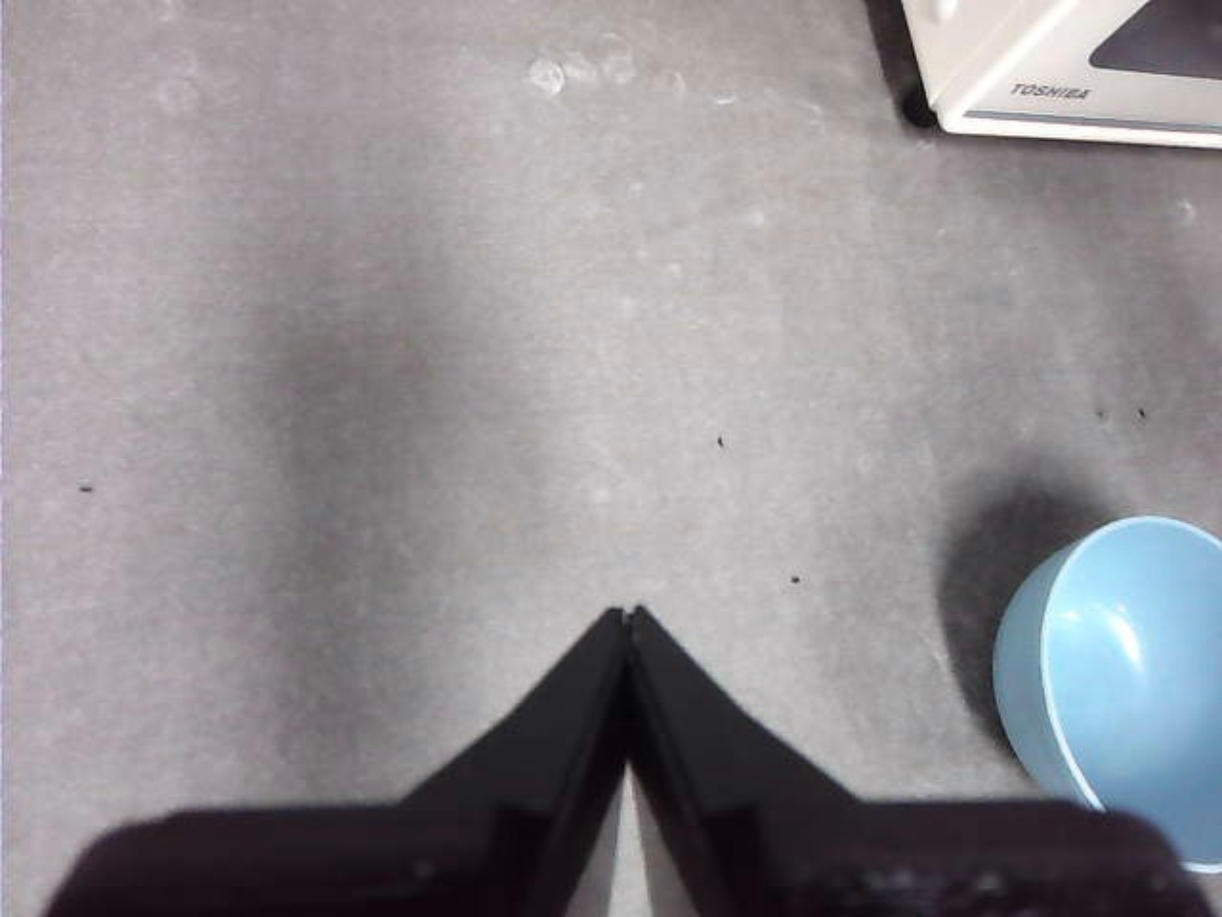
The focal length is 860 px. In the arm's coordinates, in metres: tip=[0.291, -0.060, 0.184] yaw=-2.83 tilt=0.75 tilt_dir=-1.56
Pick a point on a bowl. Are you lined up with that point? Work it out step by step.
Bowl: pixel (1127, 667)
Where the gripper would land if lowered straight down: (488, 716)
Error right in the image ~ 0.261 m
Error up in the image ~ 0.023 m
Image right, in the arm's axes = (cos(yaw), sin(yaw)) = (cos(-2.83), sin(-2.83)) = (-0.952, -0.307)
Image up, in the arm's axes = (-sin(yaw), cos(yaw)) = (0.307, -0.952)
Move = error right * image right + error up * image up = 0.261 * (-0.952, -0.307) + 0.023 * (0.307, -0.952) = (-0.241, -0.102) m
Goal = tip + move = (0.291, -0.060) + (-0.241, -0.102) = (0.050, -0.162) m
Distance to move = sqrt((-0.241)**2 + (-0.102)**2) = 0.262 m
Lined up (within 0.02 m)? 0.262 >= 0.02, so no
